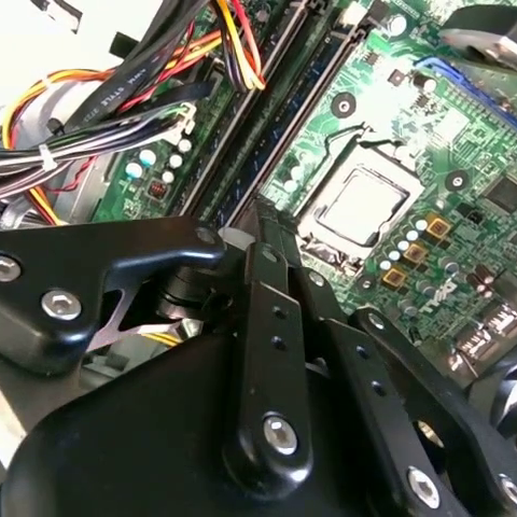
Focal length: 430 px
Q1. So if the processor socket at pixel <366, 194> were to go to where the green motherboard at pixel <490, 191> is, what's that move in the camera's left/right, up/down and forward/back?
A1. right 7 centimetres; up 0 centimetres; forward 0 centimetres

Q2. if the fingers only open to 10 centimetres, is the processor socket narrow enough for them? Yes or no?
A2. yes

